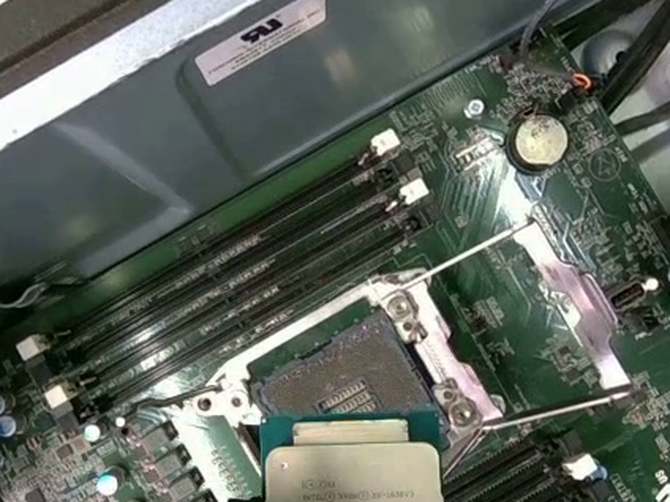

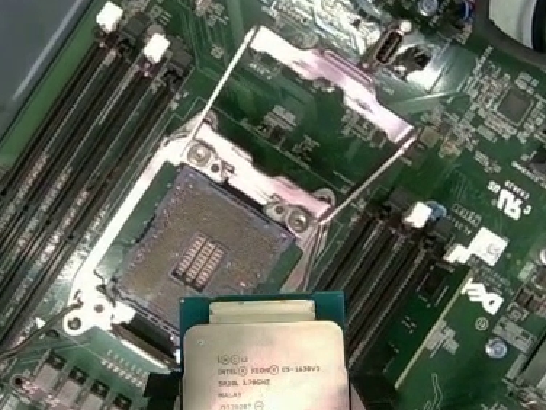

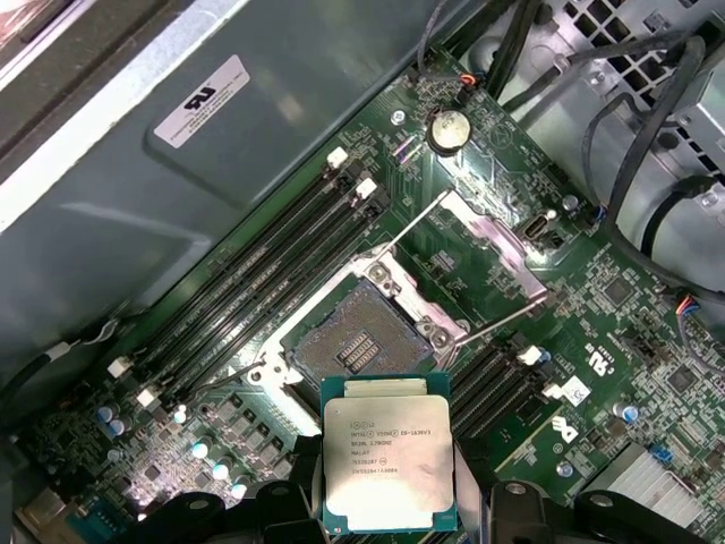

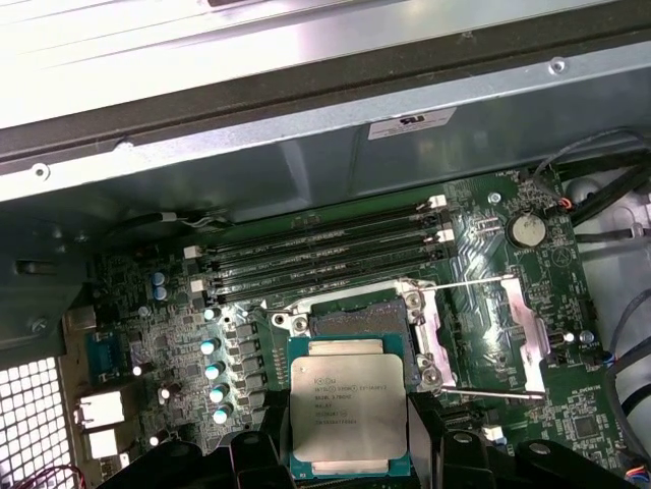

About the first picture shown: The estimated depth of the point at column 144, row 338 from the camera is 24 centimeters.
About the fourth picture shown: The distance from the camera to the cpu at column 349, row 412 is 14 centimeters.
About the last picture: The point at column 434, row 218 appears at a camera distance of 24 centimeters.
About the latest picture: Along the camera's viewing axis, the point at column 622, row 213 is 26 centimeters out.
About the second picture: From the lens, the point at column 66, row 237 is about 22 centimeters away.
